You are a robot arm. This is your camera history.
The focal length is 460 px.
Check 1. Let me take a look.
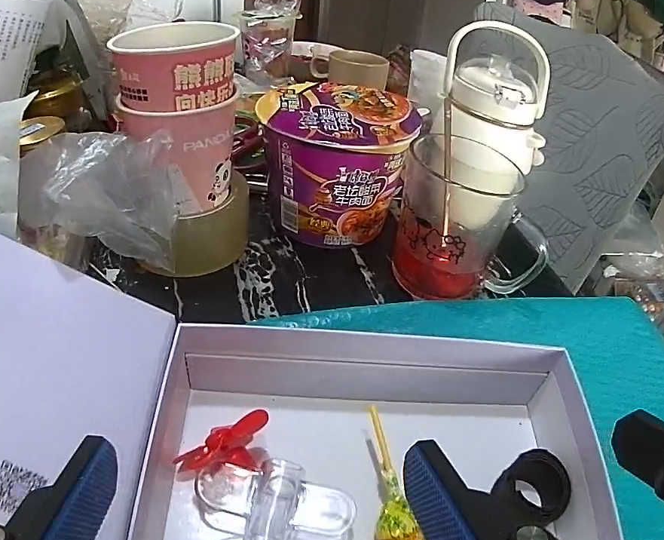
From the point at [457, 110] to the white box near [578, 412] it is 26.2 centimetres.
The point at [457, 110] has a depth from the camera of 37.6 centimetres.
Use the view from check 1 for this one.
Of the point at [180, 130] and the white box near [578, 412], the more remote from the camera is the point at [180, 130].
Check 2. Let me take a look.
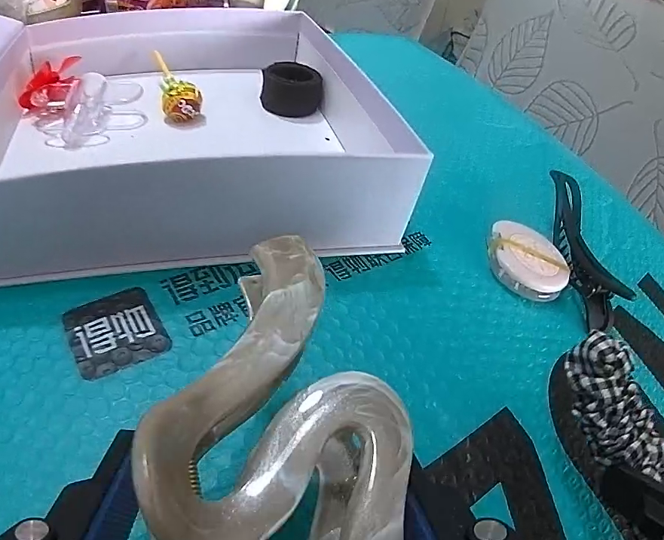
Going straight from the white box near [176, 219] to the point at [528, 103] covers 48.3 centimetres.
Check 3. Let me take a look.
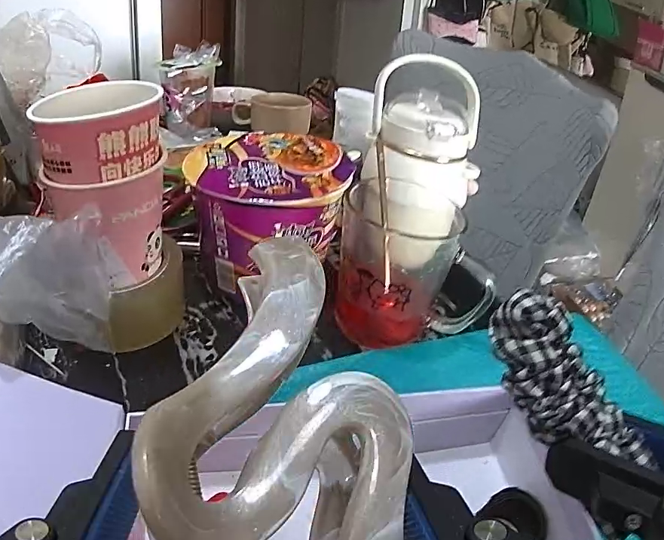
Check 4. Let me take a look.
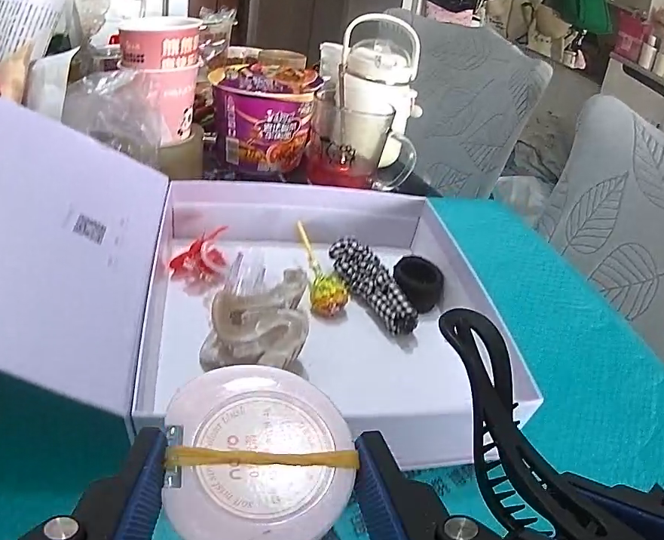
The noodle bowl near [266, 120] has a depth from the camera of 48.3 centimetres.
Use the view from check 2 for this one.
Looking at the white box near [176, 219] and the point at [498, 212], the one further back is the point at [498, 212].
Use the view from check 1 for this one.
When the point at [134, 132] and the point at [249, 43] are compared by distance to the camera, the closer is the point at [134, 132].
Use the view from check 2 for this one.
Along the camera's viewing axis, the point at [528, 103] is 50.6 centimetres out.
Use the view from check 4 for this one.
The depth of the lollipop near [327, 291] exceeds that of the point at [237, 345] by 6.7 centimetres.
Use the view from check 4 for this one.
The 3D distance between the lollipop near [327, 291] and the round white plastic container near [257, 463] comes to 22.6 centimetres.
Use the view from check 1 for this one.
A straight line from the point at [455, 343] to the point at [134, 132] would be 23.5 centimetres long.
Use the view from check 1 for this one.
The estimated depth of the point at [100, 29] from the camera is 41.1 centimetres.
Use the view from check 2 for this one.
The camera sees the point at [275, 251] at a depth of 12.7 centimetres.
